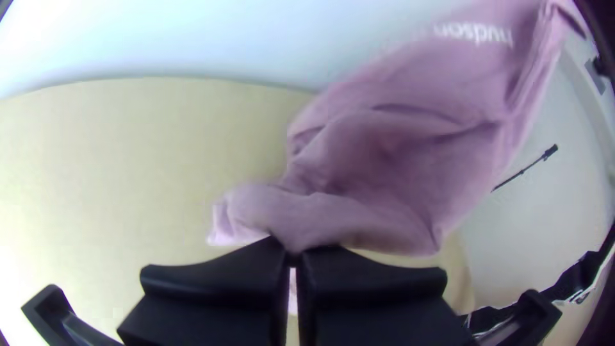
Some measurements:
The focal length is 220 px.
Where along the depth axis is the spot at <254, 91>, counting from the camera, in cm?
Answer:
Approx. 40.1 centimeters
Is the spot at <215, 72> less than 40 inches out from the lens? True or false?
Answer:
True
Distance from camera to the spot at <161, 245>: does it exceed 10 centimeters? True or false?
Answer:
True
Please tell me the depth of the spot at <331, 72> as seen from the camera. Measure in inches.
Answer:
Approx. 23.0 inches
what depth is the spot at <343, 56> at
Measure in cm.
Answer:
Approx. 53.7 centimeters
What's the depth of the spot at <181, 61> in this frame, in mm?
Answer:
Approx. 399 millimeters
